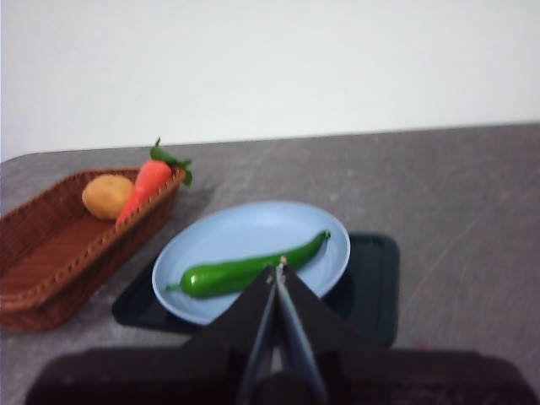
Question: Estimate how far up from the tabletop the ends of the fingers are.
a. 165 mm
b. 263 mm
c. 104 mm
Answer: a

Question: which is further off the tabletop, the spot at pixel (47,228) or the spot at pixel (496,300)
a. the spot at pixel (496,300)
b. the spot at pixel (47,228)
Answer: b

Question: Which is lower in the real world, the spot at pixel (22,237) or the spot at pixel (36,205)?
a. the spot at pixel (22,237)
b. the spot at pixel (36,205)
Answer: a

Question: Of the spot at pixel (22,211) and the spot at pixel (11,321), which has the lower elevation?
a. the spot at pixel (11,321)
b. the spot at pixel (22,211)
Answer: a

